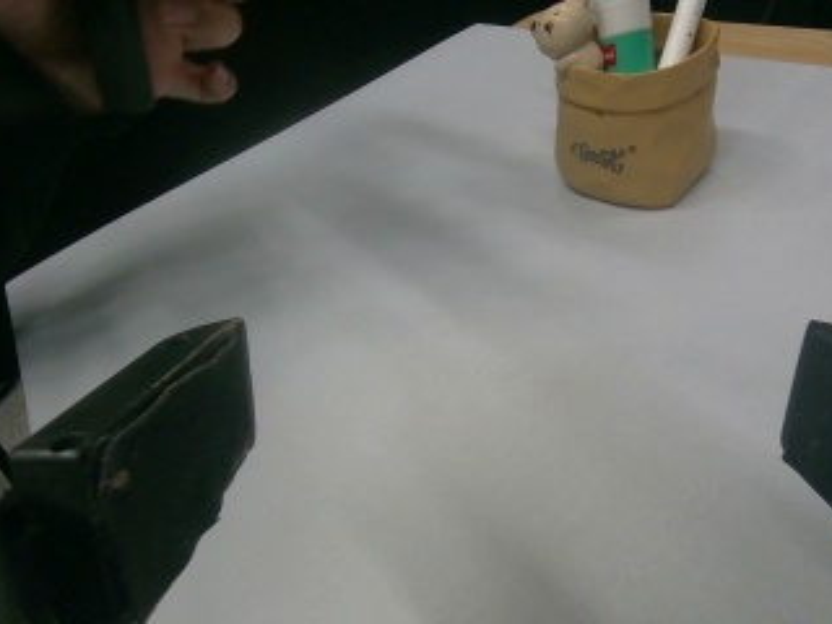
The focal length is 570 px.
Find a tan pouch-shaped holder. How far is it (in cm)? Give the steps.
Pixel: (633, 118)
Opposite edges: (560, 113), (711, 113)
Size in the image = 711 − 560 = 151 px
Physical size ≈ 7.3 cm
Depth = focal length × physical size ÷ size in the image = 570 × 7.3 ÷ 151 = 27.6 cm
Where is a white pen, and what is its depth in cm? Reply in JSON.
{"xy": [679, 45], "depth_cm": 27.0}
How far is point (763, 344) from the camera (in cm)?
22.3
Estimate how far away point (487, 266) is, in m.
0.302
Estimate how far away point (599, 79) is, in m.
0.264
